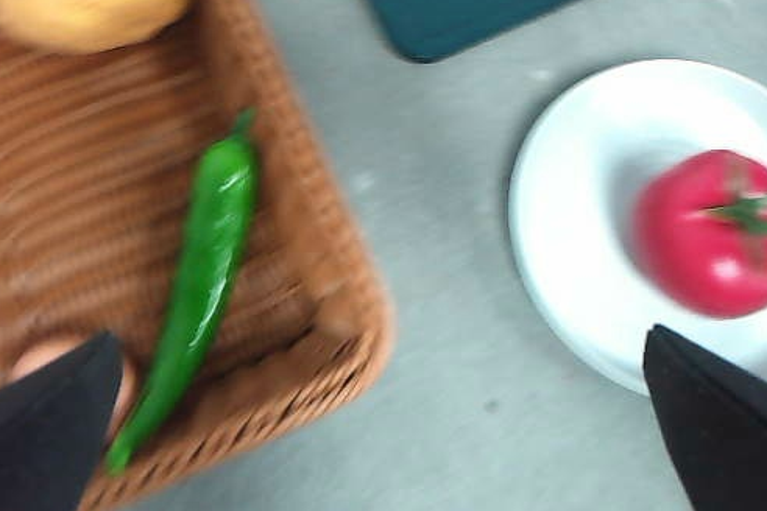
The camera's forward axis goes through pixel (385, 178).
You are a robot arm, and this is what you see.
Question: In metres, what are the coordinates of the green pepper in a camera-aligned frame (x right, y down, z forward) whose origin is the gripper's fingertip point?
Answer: (-0.081, -0.022, 0.225)

